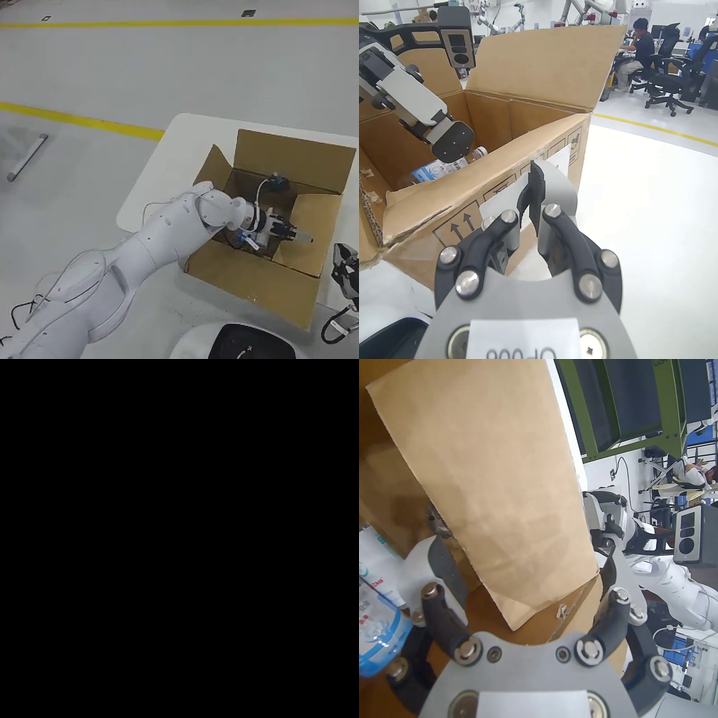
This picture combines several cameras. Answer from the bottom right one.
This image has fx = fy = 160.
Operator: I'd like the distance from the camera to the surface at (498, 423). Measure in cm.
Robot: The depth is 11.0cm.
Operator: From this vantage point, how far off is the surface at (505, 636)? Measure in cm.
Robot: Maybe 16.1cm.
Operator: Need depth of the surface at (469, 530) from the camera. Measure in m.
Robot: The camera is 0.126m from the surface at (469, 530).
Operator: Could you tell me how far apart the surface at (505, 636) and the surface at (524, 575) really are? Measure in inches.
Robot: Around 2.7in.
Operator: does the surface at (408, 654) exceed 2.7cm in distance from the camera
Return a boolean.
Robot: True
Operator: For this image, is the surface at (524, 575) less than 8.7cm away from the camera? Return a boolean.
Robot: False
